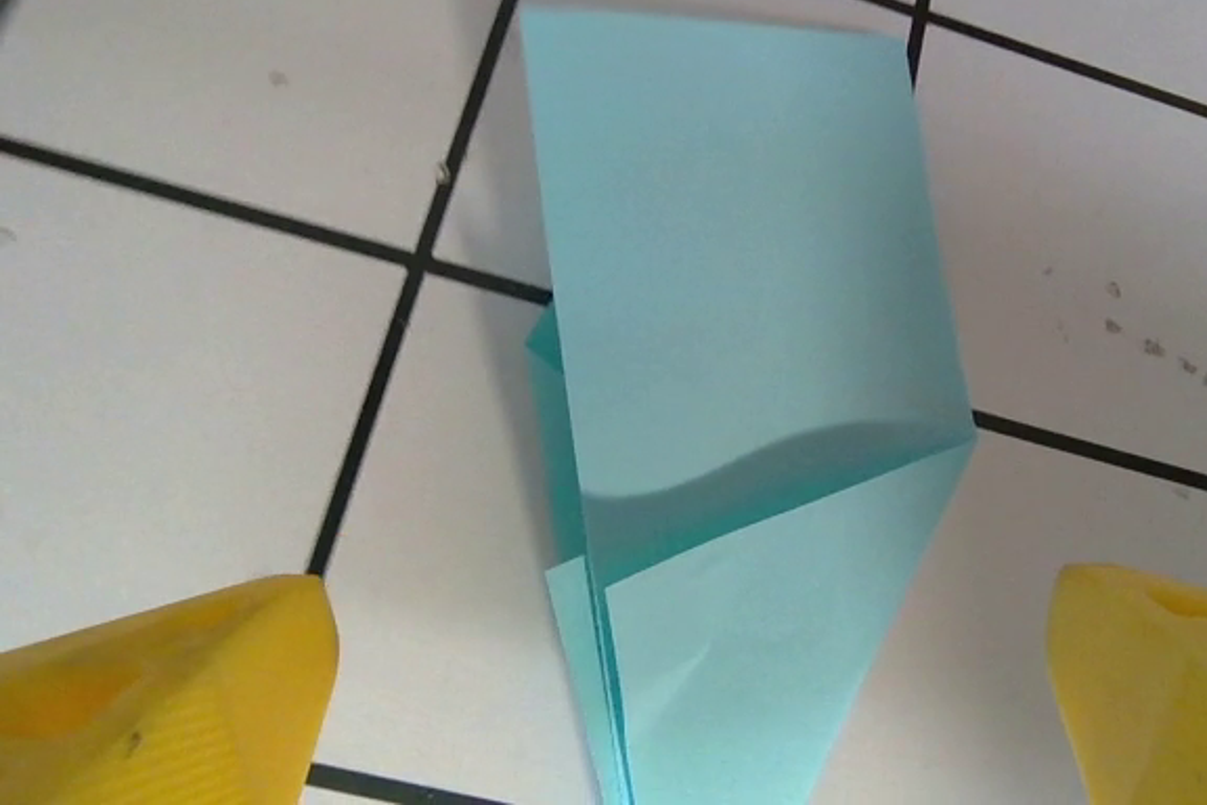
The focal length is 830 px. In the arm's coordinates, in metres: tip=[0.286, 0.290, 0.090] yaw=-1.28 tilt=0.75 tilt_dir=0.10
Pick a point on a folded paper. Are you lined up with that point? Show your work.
Folded paper: at (734, 344)
Spot straight below the gripper: (634, 589)
Offset right in the picture ≈ 0.021 m
Offset up in the picture ≈ 0.047 m
Picture right, in the arm's axes = (cos(yaw), sin(yaw)) = (cos(-1.28), sin(-1.28)) = (0.287, -0.958)
Picture up, in the arm's axes = (-sin(yaw), cos(yaw)) = (0.958, 0.287)
Move = offset right × picture right + offset up × picture up = 0.021 × (0.287, -0.958) + 0.047 × (0.958, 0.287) = (0.051, -0.007) m
Goal = tip + move = (0.286, 0.290) + (0.051, -0.007) = (0.337, 0.283) m
Distance to move = √(0.051² + (-0.007)²) = 0.051 m
Lined up (within 0.02 m)? 0.051 ≥ 0.02, so no
